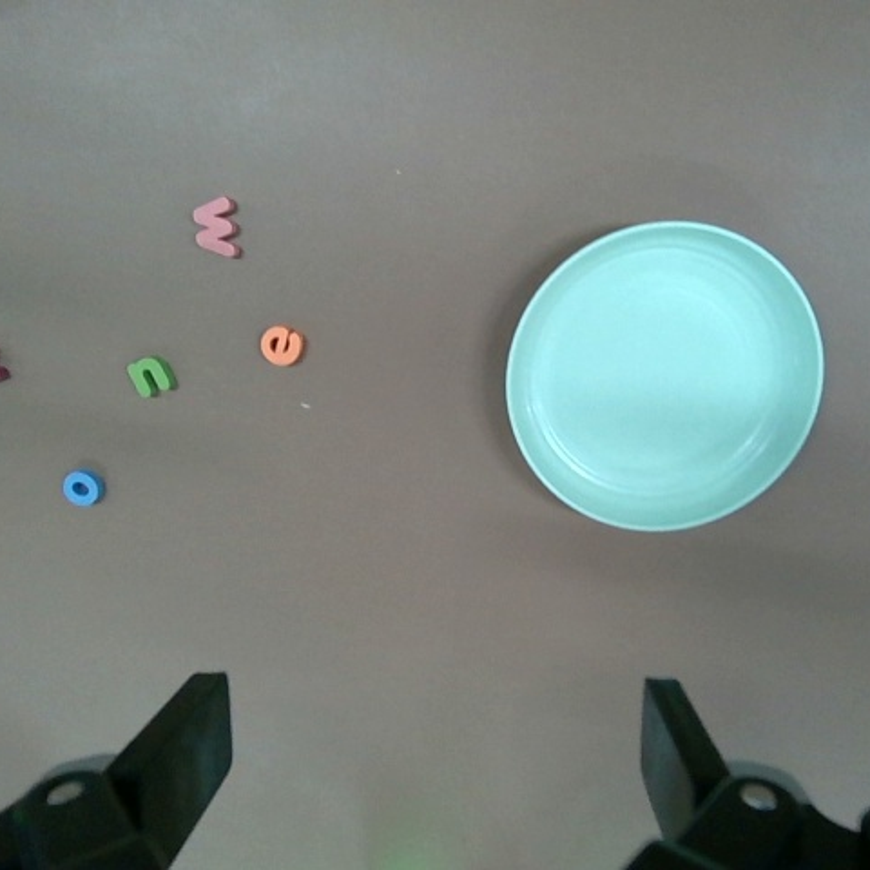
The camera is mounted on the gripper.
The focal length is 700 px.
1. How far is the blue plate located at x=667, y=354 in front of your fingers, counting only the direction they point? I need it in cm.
The blue plate located at x=667, y=354: 29.9 centimeters.
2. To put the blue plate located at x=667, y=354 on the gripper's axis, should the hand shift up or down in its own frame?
It's up in the gripper's frame.
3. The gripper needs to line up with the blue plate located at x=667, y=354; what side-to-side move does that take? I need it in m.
About 0.129 meters right.
